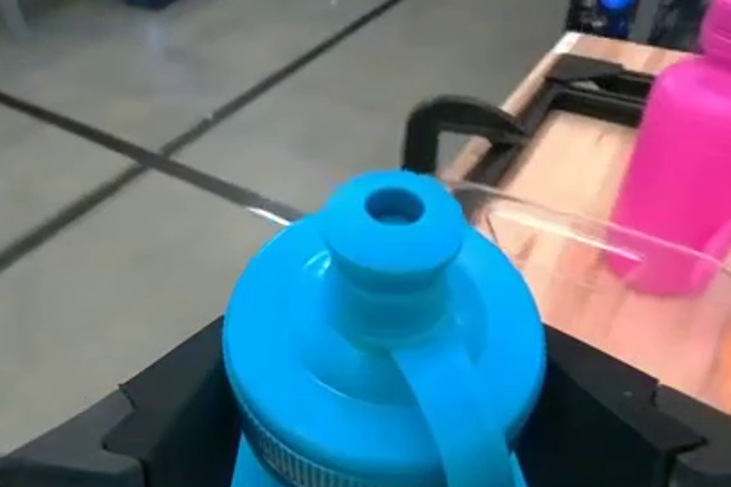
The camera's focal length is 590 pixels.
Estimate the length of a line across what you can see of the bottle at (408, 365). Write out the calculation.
Real size ≈ 4.4 cm
Endpoints: (224, 362), (541, 368)
Size in the image = sqrt((541 - 224)^2 + (368 - 362)^2) = 317 px
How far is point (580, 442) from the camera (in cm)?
7.6
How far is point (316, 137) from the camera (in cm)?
219.3
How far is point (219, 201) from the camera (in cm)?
192.2
